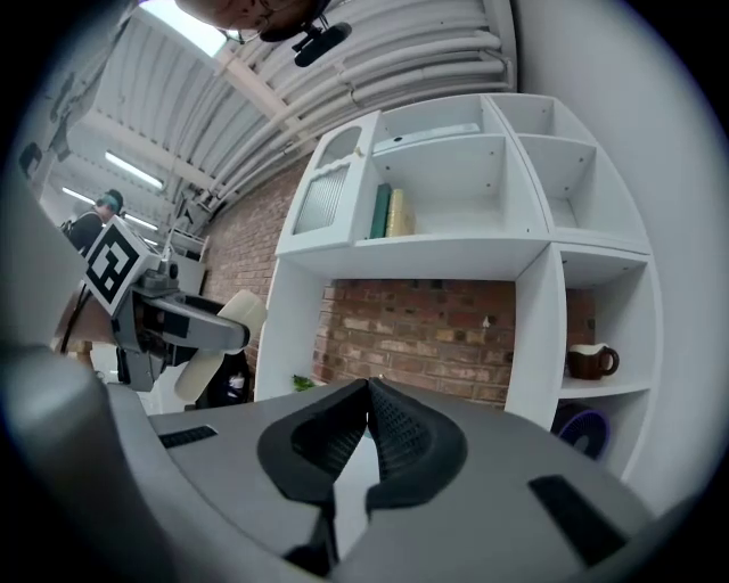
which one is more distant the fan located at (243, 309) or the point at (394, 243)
The point at (394, 243)
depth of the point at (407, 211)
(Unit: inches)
21.0 inches
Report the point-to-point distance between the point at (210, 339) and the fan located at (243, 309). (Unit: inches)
1.8 inches
